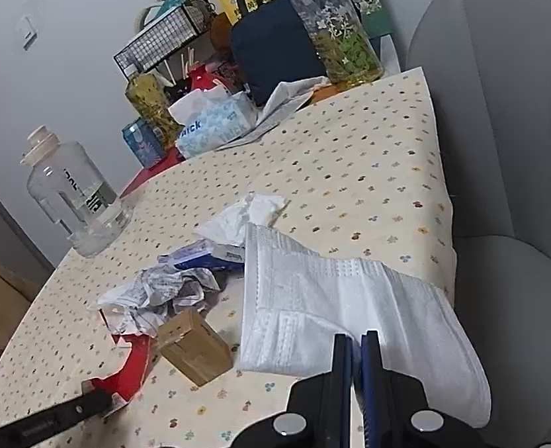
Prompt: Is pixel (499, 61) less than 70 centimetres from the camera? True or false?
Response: True

